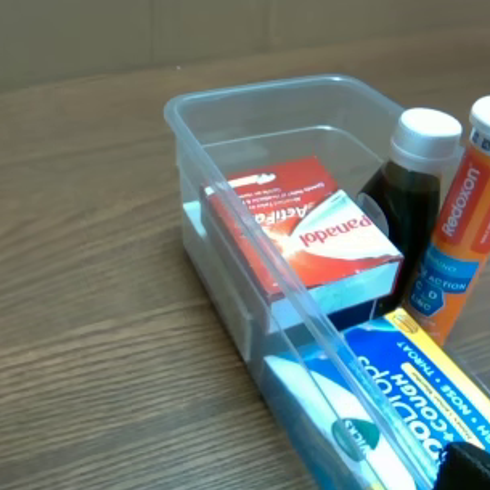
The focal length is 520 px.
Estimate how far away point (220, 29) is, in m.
0.605
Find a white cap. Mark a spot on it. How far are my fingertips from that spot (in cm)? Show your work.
Where the fingertips would meet: at (180, 461), depth ≈ 9.5 cm
White cap: at (428, 132), depth ≈ 24.5 cm
Ahead = object depth - fingertip depth = 24.5 - 9.5 = 15.0 cm
Right of the fingertips ≈ 11.5 cm
Down from the fingertips ≈ -10.2 cm
Distance = √(ahead² + right² + down²) = √(15.0² + 11.5² + (-10.2)²) = 21.5 cm
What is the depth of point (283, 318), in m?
0.237
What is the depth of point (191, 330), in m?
0.307
